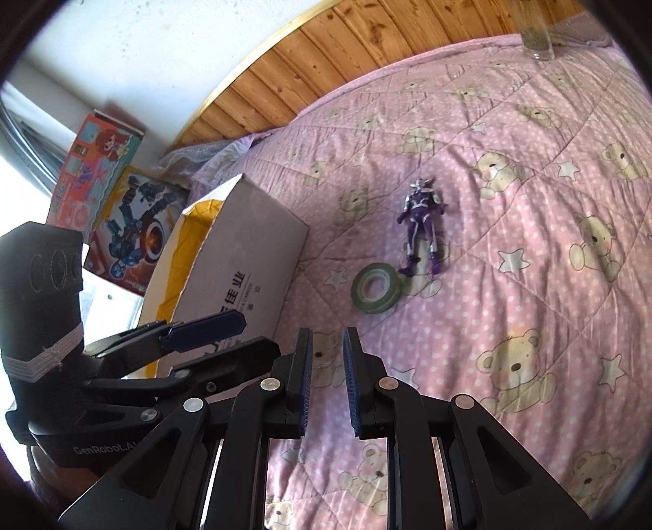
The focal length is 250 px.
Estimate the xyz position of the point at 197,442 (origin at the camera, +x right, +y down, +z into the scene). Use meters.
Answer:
(-0.035, 0.048, 0.052)

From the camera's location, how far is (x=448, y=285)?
18.8cm

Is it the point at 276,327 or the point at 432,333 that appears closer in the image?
the point at 432,333

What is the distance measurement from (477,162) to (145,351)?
335 millimetres

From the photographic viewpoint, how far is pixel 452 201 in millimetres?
216

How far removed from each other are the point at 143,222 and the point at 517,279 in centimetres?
103.3

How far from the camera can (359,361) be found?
9.3 centimetres

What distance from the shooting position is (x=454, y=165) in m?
0.228

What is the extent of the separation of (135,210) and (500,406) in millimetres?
1078

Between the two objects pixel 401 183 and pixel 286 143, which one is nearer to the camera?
pixel 401 183

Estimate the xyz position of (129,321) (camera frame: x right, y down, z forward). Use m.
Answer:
(-3.629, 0.951, 3.646)

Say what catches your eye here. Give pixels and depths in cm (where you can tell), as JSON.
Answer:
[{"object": "cardboard box", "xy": [252, 245], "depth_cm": 26.2}, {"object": "dark green tape roll", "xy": [377, 292], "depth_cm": 22.9}, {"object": "glass jar", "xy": [537, 37]}]

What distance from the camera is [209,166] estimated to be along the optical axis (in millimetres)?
727

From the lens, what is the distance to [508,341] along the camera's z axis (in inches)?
5.42

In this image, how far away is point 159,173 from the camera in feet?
2.528

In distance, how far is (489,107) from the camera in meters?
0.224

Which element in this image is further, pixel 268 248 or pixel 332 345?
pixel 268 248

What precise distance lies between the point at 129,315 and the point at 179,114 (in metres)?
4.560
